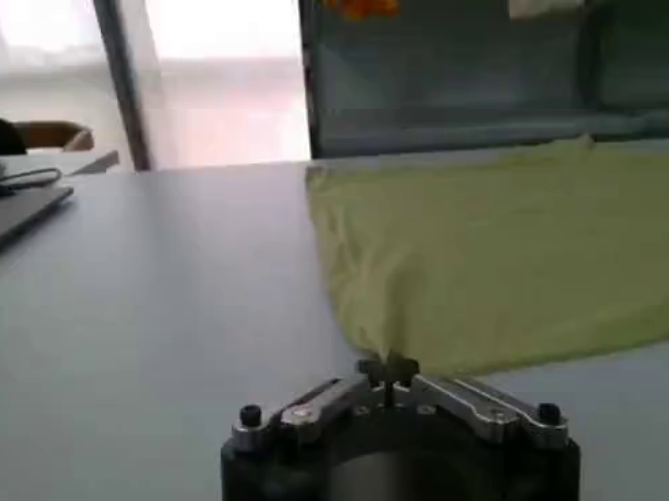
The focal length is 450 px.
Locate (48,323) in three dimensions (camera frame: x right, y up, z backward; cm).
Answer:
(-18.1, -4.6, -29.2)

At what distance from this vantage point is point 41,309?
0.310 m

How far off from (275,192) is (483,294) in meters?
0.310

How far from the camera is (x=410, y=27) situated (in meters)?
1.421

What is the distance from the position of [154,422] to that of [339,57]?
1.433 m

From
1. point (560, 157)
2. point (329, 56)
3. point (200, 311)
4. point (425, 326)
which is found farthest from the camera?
point (329, 56)

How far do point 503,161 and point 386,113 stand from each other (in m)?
0.931

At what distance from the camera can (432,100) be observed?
1517 millimetres

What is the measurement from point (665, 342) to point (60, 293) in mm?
386

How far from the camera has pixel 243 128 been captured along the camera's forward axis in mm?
1760

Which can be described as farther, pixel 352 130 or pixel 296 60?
pixel 296 60

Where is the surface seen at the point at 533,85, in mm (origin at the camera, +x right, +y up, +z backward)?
(684, 567, -1507)

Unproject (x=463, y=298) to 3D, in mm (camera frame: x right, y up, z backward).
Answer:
(82, -31, -280)

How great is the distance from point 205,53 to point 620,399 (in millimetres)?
1766

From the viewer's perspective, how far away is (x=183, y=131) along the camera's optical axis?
177.5cm

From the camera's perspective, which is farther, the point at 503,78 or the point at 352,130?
the point at 503,78

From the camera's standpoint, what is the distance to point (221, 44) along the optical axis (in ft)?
5.387

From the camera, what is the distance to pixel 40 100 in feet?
5.752

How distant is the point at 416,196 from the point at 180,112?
1.511 metres

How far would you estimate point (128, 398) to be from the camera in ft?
0.726

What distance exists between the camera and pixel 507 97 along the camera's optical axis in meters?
1.521

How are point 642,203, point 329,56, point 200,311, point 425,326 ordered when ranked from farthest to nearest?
1. point 329,56
2. point 642,203
3. point 200,311
4. point 425,326

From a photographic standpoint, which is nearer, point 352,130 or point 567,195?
point 567,195
